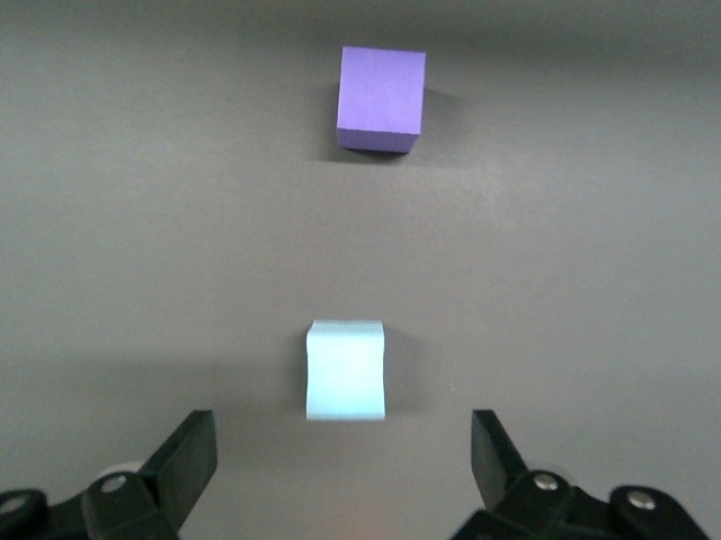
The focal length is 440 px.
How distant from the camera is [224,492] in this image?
390 mm

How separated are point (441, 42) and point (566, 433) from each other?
1.209ft

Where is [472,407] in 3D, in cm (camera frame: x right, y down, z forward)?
(9.8, 12.3, 39.2)

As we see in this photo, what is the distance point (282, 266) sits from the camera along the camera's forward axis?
0.382 m

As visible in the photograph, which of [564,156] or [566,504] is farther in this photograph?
[564,156]

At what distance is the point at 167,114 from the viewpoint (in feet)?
1.227

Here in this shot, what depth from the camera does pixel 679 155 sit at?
0.387m

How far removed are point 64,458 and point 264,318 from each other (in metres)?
0.218

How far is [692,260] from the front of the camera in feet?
1.285

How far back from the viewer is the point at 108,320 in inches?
14.96

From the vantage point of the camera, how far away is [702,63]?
0.384 meters

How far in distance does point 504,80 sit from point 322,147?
0.170 meters

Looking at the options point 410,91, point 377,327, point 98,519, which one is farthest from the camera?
point 377,327

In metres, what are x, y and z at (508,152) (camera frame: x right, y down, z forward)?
(0.128, -0.105, 0.383)

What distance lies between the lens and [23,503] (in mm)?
98

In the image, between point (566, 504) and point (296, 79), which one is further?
point (296, 79)

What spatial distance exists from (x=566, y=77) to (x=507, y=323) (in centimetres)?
22.4

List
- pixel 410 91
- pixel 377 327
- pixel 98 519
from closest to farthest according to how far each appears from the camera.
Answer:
pixel 98 519 < pixel 410 91 < pixel 377 327

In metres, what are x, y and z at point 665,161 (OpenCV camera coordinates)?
(0.271, -0.099, 0.387)

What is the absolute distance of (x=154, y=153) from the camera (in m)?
0.375

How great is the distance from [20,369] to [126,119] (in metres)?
0.238

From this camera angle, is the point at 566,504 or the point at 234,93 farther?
the point at 234,93

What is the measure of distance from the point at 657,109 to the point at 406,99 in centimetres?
23.9
